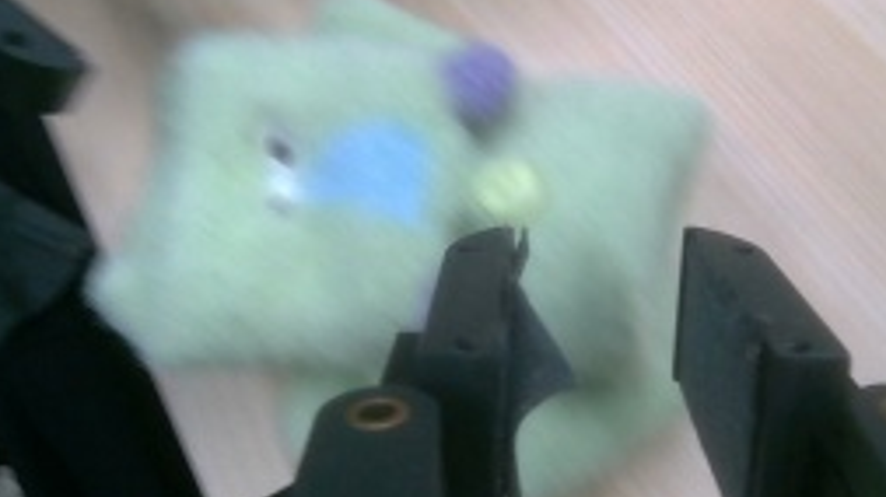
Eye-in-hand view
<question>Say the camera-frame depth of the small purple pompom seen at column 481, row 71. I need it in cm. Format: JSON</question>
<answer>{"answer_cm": 13.9}</answer>
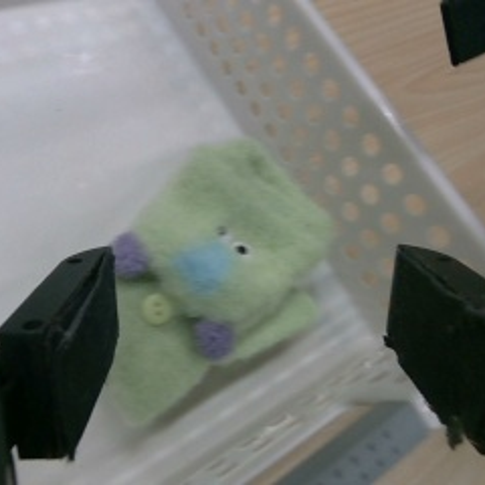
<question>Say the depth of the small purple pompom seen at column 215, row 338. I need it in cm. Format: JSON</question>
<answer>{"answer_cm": 15.6}</answer>
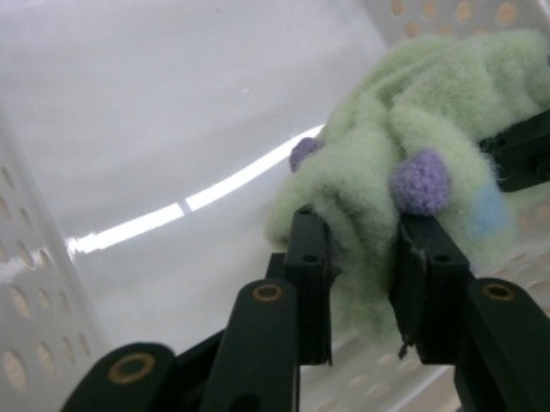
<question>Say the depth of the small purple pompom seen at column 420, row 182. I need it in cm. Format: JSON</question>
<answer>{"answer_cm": 8.7}</answer>
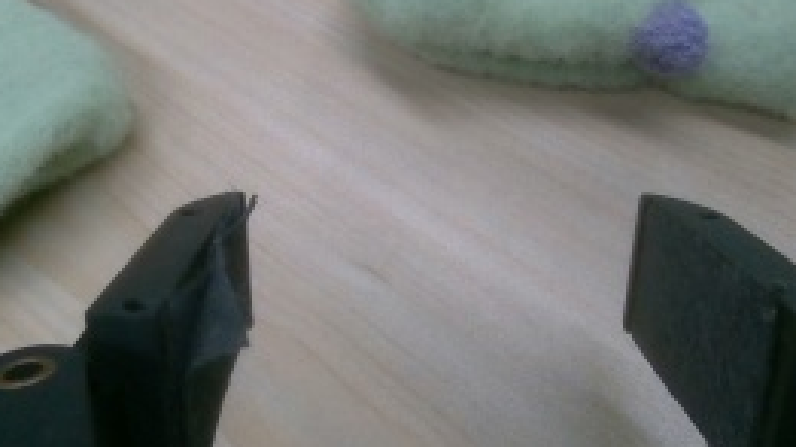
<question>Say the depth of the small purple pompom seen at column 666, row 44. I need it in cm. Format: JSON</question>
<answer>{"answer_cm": 13.1}</answer>
